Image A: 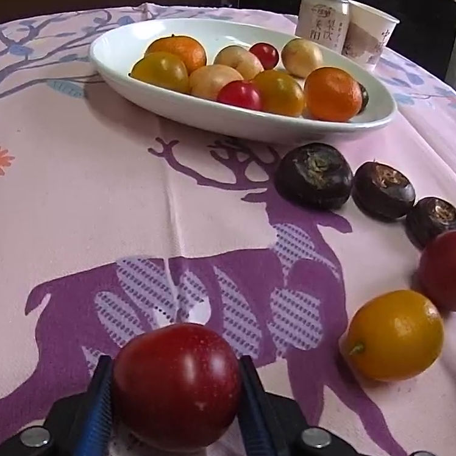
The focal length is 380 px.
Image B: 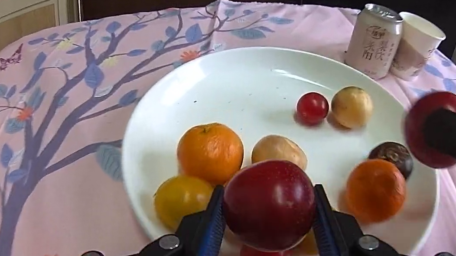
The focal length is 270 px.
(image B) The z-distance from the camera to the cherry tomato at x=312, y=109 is 240 millimeters.
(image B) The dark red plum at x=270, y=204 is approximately 36 millimeters in width.
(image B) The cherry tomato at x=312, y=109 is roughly 31 millimeters across.
